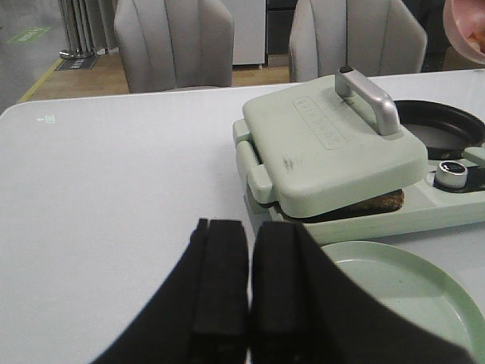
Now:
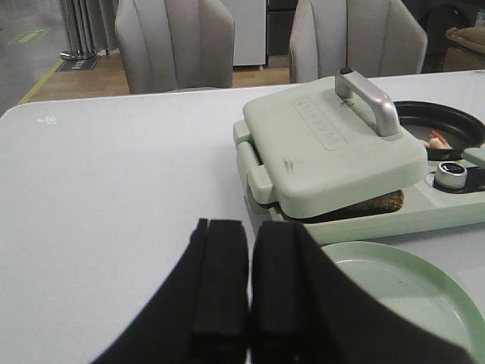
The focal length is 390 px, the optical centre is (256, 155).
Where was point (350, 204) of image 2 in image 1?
[350, 204]
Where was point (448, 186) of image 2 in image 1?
[449, 185]
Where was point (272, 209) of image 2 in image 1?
[272, 209]
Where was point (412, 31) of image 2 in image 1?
[411, 30]
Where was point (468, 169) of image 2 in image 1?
[469, 168]
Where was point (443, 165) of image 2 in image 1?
[443, 164]
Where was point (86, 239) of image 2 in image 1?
[85, 239]
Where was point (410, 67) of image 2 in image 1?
[410, 66]
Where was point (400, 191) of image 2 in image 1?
[400, 191]
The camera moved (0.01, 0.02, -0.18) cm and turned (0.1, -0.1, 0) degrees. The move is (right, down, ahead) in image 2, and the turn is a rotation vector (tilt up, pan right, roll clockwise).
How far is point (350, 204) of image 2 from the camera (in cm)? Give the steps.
Match in image 1: (350, 204)
Lens distortion: small
Corrected for the turn = (350, 204) rotated by (-0.1, 0.1, 0) degrees = (351, 205)
Disparity in x = 351 - 350 = 1 px, too small to triangulate
Depth by eye ≈ 40.9 cm
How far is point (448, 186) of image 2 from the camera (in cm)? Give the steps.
Match in image 1: (449, 185)
Lens distortion: small
Corrected for the turn = (449, 185) rotated by (-0.1, 0.1, 0) degrees = (450, 186)
Disparity in x = 450 - 448 = 2 px, too small to triangulate
Depth by eye ≈ 46.1 cm
